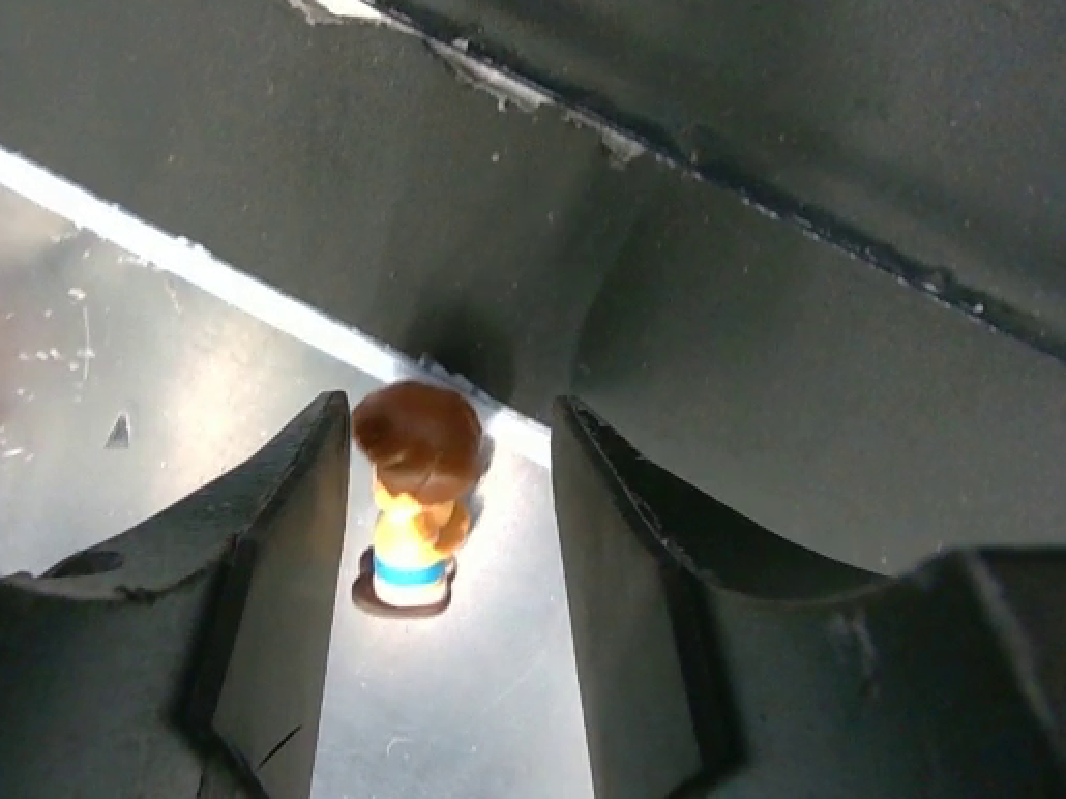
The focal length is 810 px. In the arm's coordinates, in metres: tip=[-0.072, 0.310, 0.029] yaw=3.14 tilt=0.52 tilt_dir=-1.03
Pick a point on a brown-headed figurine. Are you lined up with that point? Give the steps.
Brown-headed figurine: pixel (421, 435)
Where the gripper would land: (449, 416)
Offset right in the image ≈ -0.004 m
Offset up in the image ≈ -0.002 m
Image right, in the arm's axes = (cos(yaw), sin(yaw)) = (cos(3.14), sin(3.14)) = (-1.000, 0.002)
Image up, in the arm's axes = (-sin(yaw), cos(yaw)) = (-0.002, -1.000)
Move = offset right · image right + offset up · image up = -0.004 · (-1.000, 0.002) + (-0.002) · (-0.002, -1.000) = (0.004, 0.002) m
Goal = tip + move = (-0.072, 0.310) + (0.004, 0.002) = (-0.068, 0.312) m
Distance to move = √(0.004² + 0.002²) = 0.004 m
Lined up (within 0.02 m)? 0.004 < 0.02, so yes
